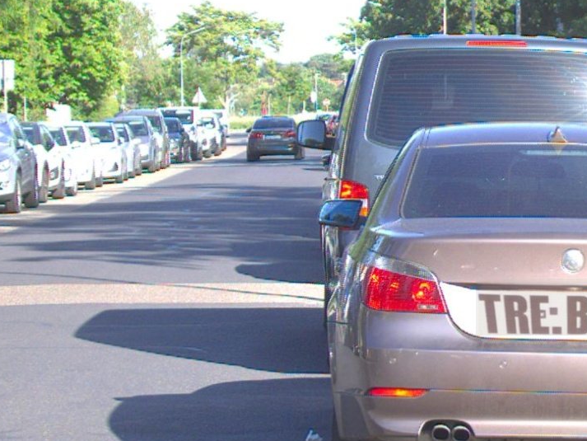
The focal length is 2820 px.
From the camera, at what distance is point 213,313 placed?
69.7 ft

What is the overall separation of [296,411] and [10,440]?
1.80m

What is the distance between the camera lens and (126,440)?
13305 mm

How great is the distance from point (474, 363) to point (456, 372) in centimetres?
9

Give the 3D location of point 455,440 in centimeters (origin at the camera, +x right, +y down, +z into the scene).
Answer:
(60, 80, 1038)

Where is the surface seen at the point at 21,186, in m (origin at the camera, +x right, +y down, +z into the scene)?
(-4.30, -0.53, 45.10)

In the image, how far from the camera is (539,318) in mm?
10369

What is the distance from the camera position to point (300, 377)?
16144 mm

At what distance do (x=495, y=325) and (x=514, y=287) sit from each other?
180mm

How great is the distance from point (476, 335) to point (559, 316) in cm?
35

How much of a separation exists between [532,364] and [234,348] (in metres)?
7.96

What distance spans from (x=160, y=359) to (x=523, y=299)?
7323 millimetres

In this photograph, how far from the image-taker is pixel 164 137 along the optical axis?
74.4 m

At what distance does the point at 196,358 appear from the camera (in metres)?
17.5

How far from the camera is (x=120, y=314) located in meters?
21.2

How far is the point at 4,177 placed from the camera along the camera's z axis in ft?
147

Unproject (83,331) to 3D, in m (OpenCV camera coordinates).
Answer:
(-1.43, 0.76, 19.48)

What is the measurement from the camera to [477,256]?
33.9ft
